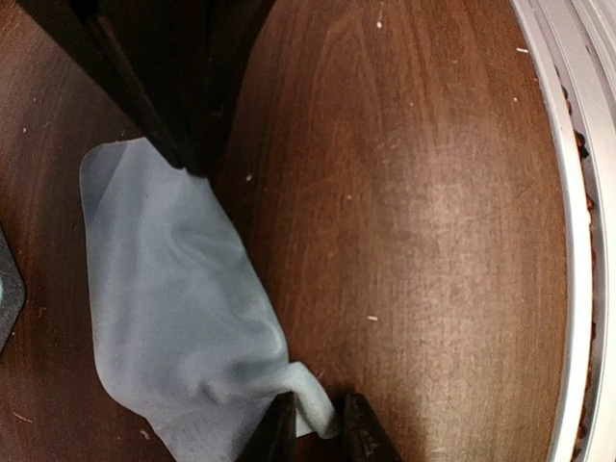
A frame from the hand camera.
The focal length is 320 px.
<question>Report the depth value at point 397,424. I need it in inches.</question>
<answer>about 3.6 in</answer>
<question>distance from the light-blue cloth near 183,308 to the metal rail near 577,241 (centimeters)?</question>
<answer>about 14.6 cm</answer>
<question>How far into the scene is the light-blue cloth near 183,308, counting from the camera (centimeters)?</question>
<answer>about 10.2 cm</answer>
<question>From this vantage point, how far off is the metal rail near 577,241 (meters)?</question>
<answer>about 0.096 m</answer>
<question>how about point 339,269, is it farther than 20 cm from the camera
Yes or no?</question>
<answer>no</answer>
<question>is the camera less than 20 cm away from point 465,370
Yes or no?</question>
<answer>yes</answer>
